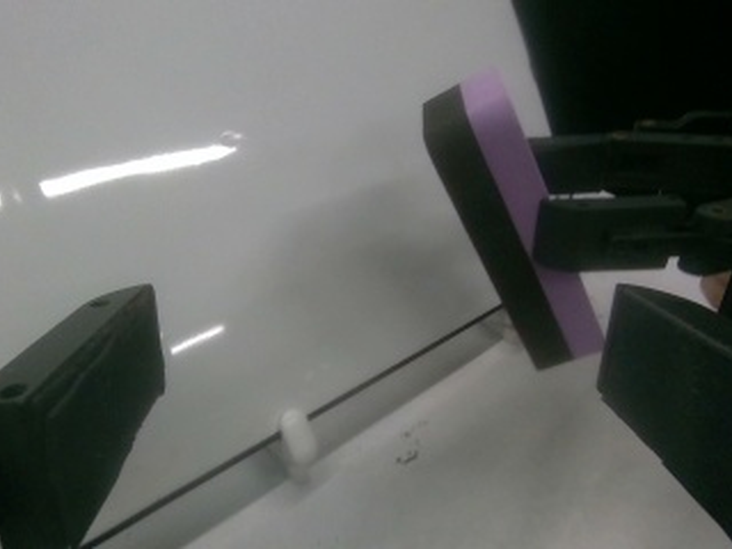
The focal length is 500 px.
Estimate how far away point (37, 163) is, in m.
0.17
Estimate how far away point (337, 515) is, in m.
0.21
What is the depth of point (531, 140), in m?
0.20
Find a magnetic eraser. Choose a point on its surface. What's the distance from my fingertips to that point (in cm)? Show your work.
Where the fingertips would meet: at (374, 303), depth ≈ 11.2 cm
Magnetic eraser: at (479, 149), depth ≈ 14.6 cm
Ahead = object depth − fingertip depth = 14.6 − 11.2 = 3.4 cm
Right of the fingertips ≈ 3.4 cm
Down from the fingertips ≈ -4.3 cm
Distance = √(ahead² + right² + down²) = √(3.4² + 3.4² + (-4.3)²) = 6.5 cm
